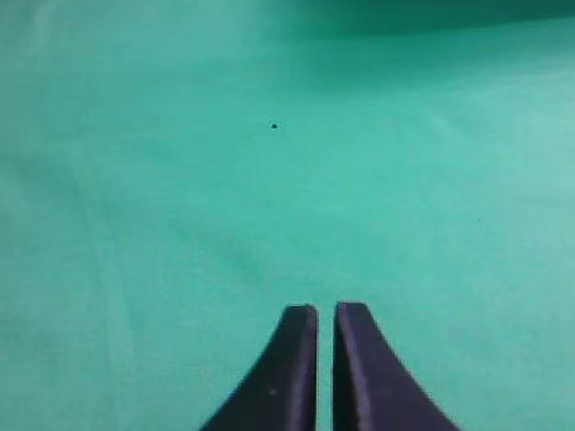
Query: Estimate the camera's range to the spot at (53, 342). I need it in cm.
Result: Roughly 28.5 cm
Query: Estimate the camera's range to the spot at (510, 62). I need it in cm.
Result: Roughly 38.8 cm
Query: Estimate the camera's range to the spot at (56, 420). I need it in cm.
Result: Roughly 25.7 cm
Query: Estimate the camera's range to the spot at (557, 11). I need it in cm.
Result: Roughly 42.5 cm
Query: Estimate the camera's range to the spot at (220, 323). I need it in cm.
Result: Roughly 27.7 cm
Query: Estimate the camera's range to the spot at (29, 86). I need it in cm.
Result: Roughly 45.5 cm
